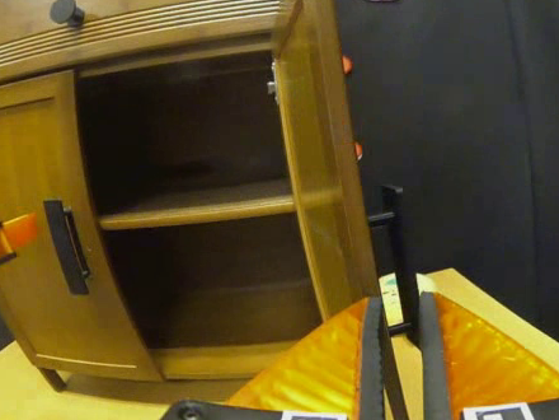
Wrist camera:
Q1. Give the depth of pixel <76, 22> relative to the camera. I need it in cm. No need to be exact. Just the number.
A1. 23

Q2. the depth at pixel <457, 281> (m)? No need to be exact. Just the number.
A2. 0.47

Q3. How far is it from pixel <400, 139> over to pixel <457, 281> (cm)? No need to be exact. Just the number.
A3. 22

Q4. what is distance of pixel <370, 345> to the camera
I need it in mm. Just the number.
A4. 113

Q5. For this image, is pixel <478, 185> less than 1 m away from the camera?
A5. yes

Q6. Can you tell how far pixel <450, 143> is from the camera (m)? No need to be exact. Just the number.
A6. 0.50

